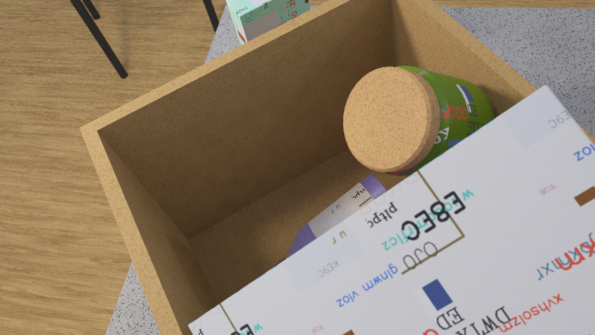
Find the distance between the spot at [434, 72] and the camera.
I'd estimate 34.0cm.

Find the distance between the jar @ [410, 117] and the camera.
I'd estimate 31.3cm.

Find the distance between the spot at [283, 58] and the camera.
I'd estimate 43.6cm.

Find the distance between the spot at [299, 58] and the camera.
I'd estimate 44.6cm.

Find the distance between the spot at [280, 252] and the camera.
I'd estimate 54.7cm.

